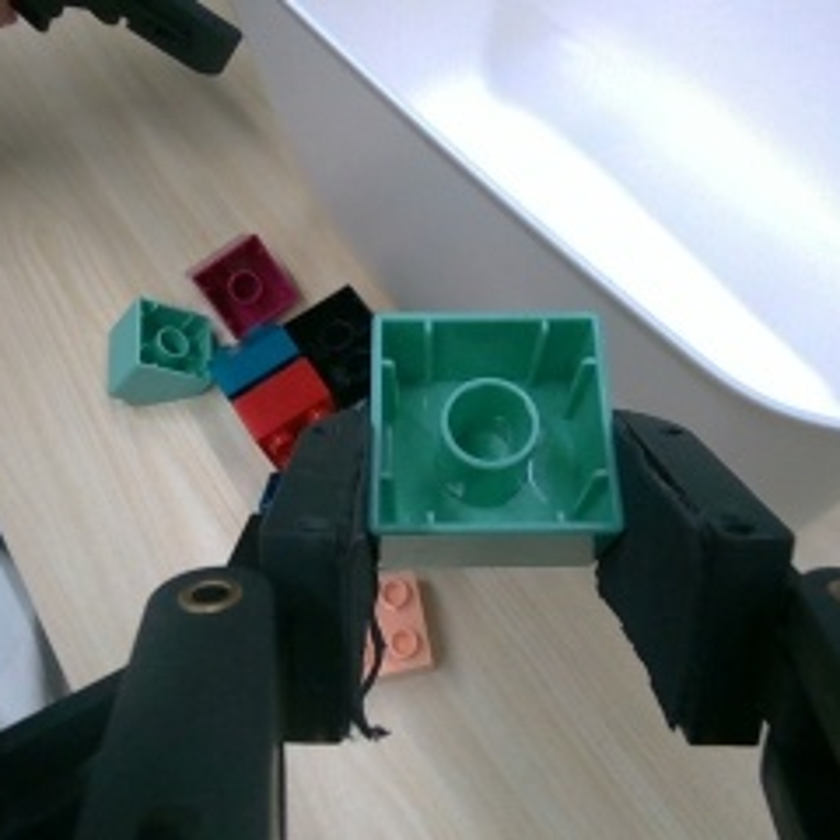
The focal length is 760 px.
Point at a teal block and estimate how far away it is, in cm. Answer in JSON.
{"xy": [162, 334], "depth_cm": 30.4}
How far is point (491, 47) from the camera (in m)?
0.356
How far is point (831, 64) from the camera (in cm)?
29.8
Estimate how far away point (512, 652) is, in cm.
25.9
